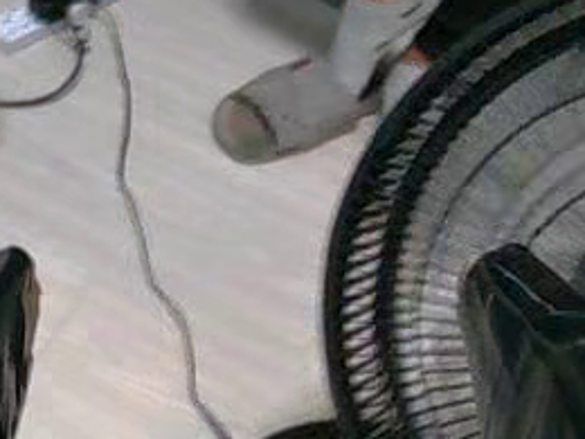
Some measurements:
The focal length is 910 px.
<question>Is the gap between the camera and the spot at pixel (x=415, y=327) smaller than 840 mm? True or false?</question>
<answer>true</answer>
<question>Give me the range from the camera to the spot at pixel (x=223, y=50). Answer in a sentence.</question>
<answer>I'd say 1147 mm.</answer>
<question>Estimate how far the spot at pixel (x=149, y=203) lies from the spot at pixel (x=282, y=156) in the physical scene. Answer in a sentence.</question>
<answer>That's roughly 177 mm.</answer>
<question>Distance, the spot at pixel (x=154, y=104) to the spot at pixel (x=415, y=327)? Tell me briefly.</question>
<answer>Roughly 656 mm.</answer>
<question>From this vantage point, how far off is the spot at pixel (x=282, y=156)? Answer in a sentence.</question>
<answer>Its depth is about 1070 mm.</answer>
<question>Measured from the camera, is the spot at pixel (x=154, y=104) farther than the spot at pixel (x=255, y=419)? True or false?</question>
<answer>true</answer>
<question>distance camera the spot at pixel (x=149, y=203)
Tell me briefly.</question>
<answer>Roughly 981 mm.</answer>
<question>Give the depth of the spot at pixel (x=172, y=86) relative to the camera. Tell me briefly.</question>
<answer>1088 mm or so.</answer>
